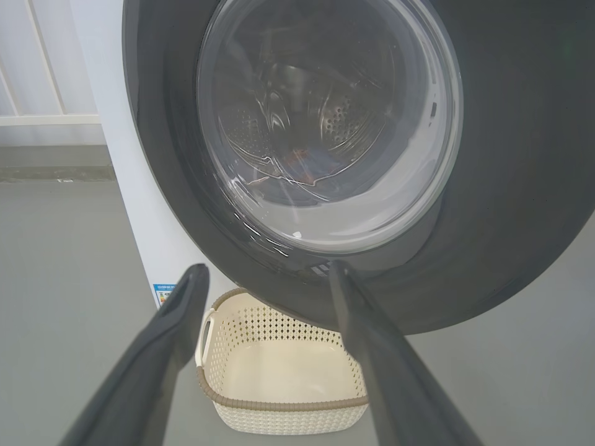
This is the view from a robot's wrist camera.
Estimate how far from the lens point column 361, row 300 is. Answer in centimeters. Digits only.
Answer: 8.7
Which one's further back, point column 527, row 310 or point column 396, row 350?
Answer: point column 527, row 310
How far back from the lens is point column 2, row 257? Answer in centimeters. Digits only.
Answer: 75.4
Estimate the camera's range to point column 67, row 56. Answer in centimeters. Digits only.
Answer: 91.8
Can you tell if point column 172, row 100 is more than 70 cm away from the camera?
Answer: nope
